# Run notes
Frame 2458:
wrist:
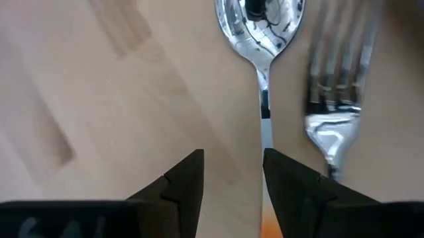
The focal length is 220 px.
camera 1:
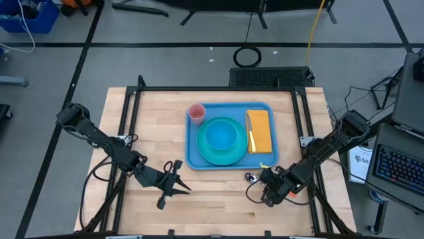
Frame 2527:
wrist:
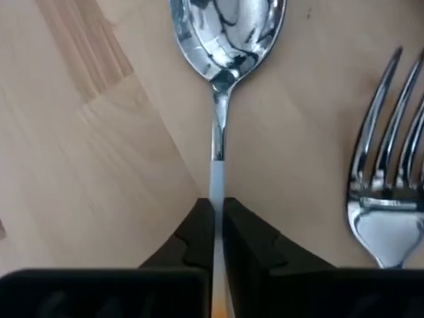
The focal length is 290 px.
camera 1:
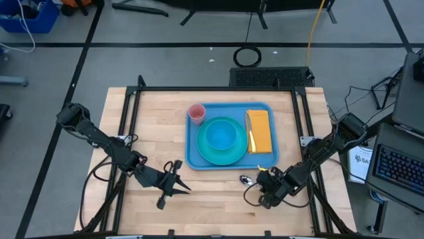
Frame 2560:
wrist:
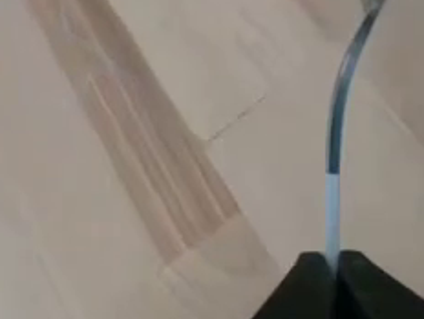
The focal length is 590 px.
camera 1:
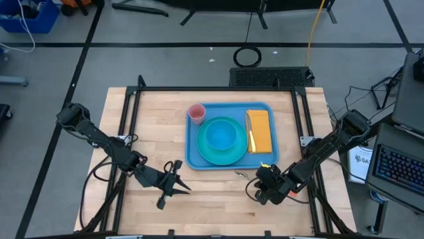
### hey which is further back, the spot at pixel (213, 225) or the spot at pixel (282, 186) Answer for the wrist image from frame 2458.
The spot at pixel (213, 225)

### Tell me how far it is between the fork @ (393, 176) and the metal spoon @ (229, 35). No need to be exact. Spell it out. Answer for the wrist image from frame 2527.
Seven centimetres

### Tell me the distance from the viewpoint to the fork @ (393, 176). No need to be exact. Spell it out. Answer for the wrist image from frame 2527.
Ten centimetres

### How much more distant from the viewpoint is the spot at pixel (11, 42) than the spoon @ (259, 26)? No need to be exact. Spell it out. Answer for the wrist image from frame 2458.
Four centimetres

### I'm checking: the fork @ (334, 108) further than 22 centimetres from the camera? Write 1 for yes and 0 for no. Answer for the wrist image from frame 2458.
0

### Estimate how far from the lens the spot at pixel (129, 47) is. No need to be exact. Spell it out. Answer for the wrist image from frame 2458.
Twelve centimetres

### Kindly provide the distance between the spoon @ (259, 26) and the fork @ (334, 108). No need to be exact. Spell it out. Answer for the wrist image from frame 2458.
Five centimetres

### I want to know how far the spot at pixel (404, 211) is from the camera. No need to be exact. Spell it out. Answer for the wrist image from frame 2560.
Fourteen centimetres

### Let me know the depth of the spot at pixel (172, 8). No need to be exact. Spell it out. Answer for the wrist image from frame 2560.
Seventeen centimetres

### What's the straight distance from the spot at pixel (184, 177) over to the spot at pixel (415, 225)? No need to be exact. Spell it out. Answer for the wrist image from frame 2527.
Eight centimetres

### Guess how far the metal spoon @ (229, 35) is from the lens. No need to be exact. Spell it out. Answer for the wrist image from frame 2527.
Ten centimetres

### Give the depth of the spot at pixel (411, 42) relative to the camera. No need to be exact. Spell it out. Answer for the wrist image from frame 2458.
Nine centimetres

